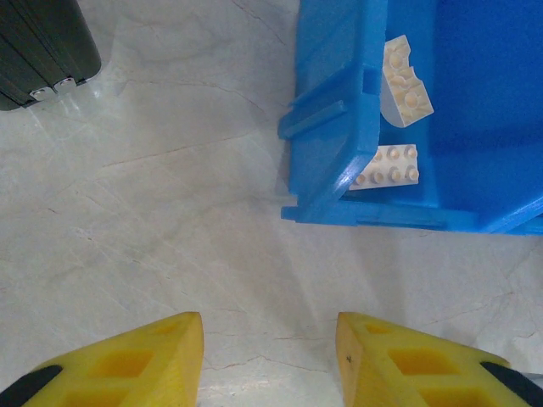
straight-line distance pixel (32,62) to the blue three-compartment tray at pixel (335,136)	14 centimetres
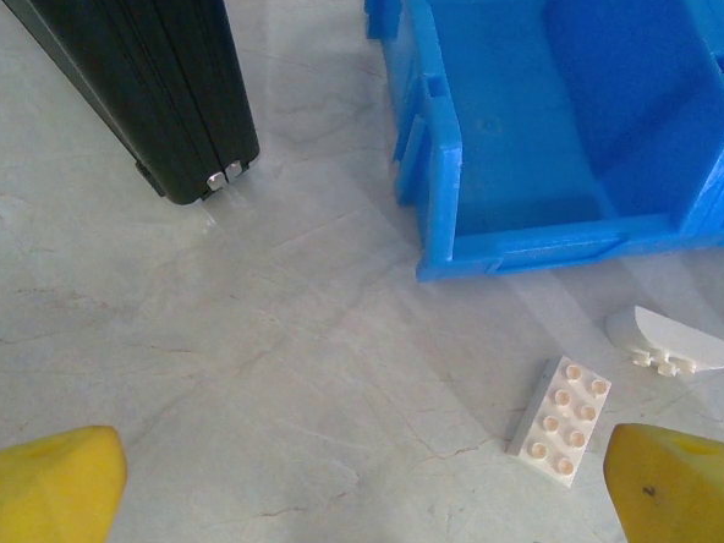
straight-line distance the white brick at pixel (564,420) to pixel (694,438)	20 centimetres
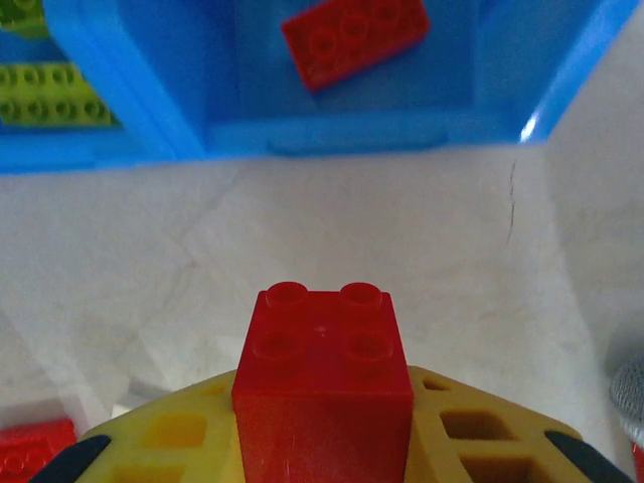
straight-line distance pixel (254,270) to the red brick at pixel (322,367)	17 centimetres
